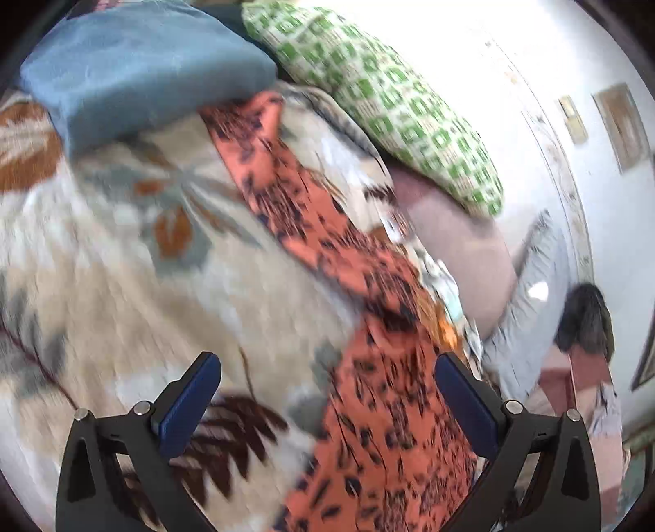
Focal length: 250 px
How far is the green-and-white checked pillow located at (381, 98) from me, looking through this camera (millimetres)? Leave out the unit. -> 331
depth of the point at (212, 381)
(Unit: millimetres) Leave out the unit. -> 96
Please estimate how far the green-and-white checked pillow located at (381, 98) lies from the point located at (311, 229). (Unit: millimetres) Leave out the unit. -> 285
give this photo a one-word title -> bedding
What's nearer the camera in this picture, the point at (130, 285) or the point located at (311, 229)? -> point at (130, 285)
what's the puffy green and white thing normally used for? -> it's for resting your head on or leaning against.
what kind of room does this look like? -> a bedroom
